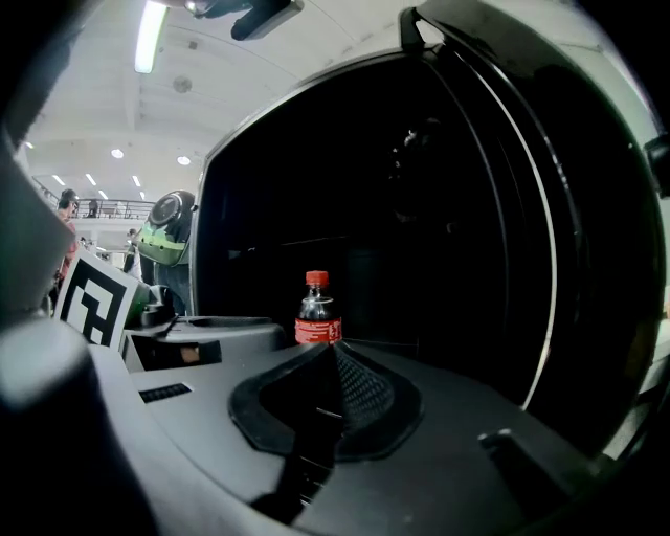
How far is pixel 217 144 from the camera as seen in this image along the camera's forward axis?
20.2 centimetres

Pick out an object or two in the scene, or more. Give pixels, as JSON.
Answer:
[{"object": "bottle", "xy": [315, 310]}]

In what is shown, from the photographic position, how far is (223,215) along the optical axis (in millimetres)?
265

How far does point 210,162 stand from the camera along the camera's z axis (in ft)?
0.72
